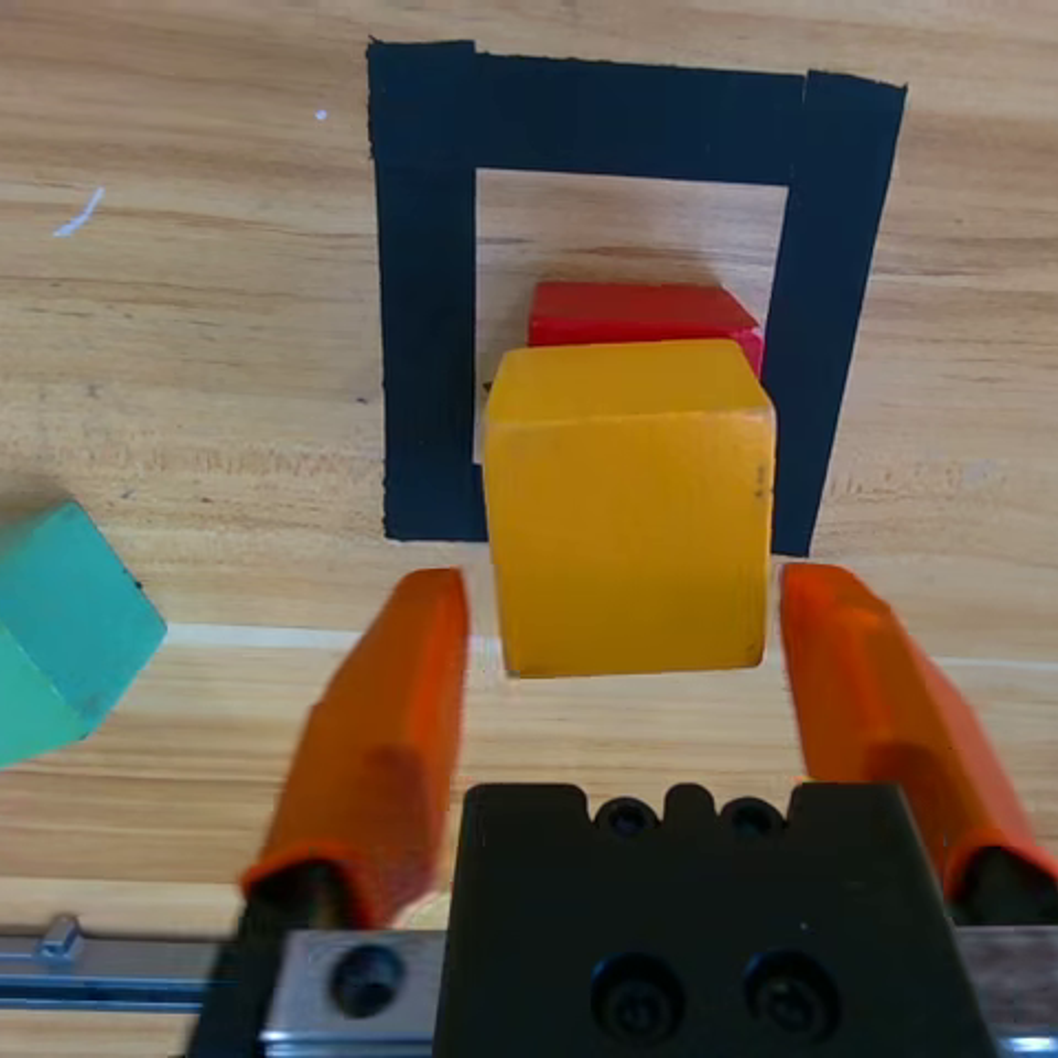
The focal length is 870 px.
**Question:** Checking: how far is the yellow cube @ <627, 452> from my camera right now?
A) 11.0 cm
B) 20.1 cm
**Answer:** A) 11.0 cm

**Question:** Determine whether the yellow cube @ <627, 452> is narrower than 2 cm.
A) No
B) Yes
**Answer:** A) No

